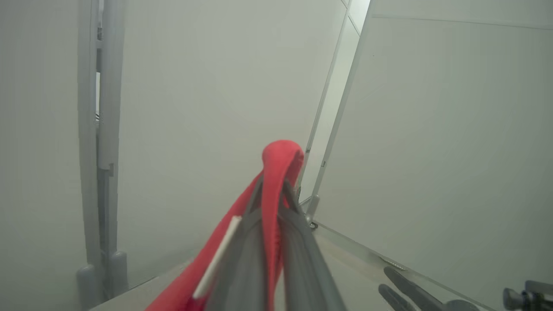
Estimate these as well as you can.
The point at (374, 236) lies at roughly 98.3 cm from the camera.
By my estimate, the point at (465, 202) is 77.5 cm from the camera.
The picture puts the point at (331, 92) at a depth of 110.7 cm.
